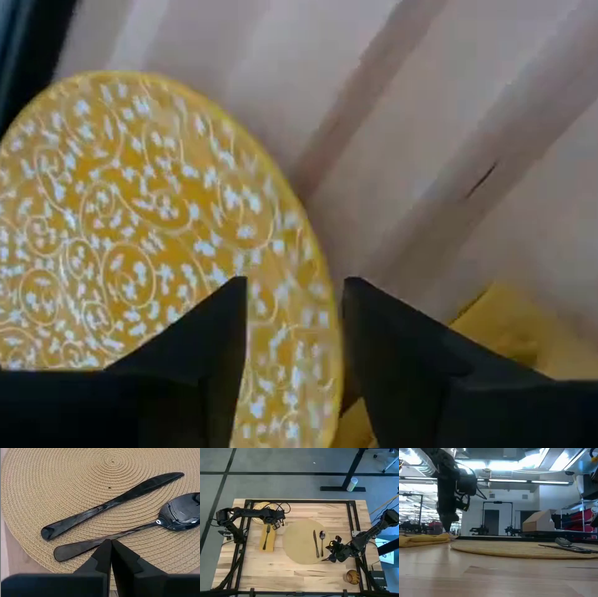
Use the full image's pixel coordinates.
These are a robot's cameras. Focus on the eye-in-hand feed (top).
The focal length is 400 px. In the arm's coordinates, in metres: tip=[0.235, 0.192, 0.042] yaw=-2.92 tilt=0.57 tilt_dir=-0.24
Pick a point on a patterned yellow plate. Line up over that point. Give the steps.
Patterned yellow plate: pixel (135, 249)
Spot straight below the gripper: (332, 279)
Offset right in the picture ~ -0.102 m
Offset up in the picture ~ 0.001 m
Picture right, in the arm's axes = (cos(yaw), sin(yaw)) = (cos(-2.92), sin(-2.92)) = (-0.976, -0.220)
Picture up, in the arm's axes = (-sin(yaw), cos(yaw)) = (0.220, -0.976)
Move = offset right * picture right + offset up * picture up = -0.102 * (-0.976, -0.220) + 0.001 * (0.220, -0.976) = (0.100, 0.021) m
New position = tip + move = (0.235, 0.192) + (0.100, 0.021) = (0.335, 0.213) m
Distance to move = sqrt(0.100**2 + 0.021**2) = 0.102 m
Lined up to begin with (within 0.02 m)? 0.102 >= 0.02, so no
